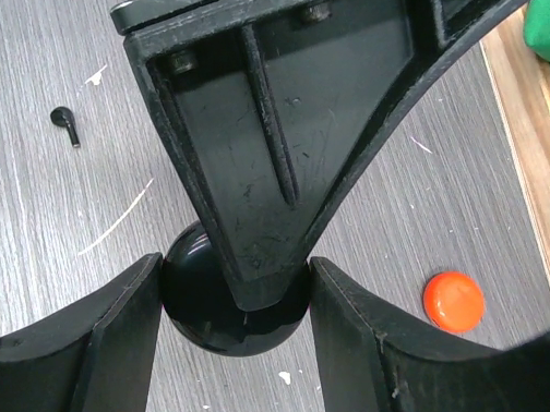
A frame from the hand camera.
Query: Range to pixel column 296, row 1, in cm?
Result: 7.9 centimeters.
Query: Give me the range from the camera to pixel column 30, row 276. (Unit: cm)
Result: 28.9 centimeters.
Query: Now determine: pixel column 479, row 160 or pixel column 37, row 407, which is farther from the camera?
Result: Pixel column 479, row 160.
Query: What distance separates pixel column 28, row 103 from the camera, in cm?
Result: 31.8 centimeters.
Query: Give an estimate of the distance between pixel column 30, row 276 and pixel column 28, row 103. (Unit: cm)
Result: 13.4 centimeters.
Query: How far away does pixel column 215, row 385 sit from the point where this was shot, in cm?
Result: 30.7 centimeters.
Query: What's the range from the camera to pixel column 542, row 289, in cm?
Result: 40.5 centimeters.
